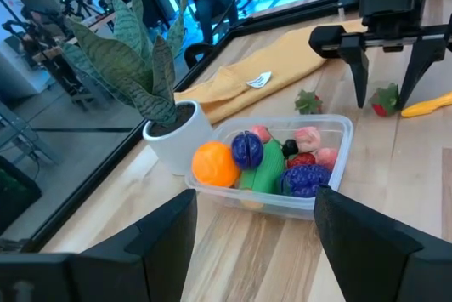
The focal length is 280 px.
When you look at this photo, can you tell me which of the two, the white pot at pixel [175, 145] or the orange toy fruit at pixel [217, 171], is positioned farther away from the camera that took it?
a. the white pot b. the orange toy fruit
a
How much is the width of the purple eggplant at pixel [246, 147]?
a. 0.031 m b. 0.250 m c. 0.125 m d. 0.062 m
a
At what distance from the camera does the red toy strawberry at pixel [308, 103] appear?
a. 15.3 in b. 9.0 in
a
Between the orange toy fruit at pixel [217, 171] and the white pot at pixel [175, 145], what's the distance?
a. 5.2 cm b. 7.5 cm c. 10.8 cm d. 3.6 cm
c
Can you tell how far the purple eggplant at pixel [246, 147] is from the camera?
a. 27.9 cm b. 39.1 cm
a
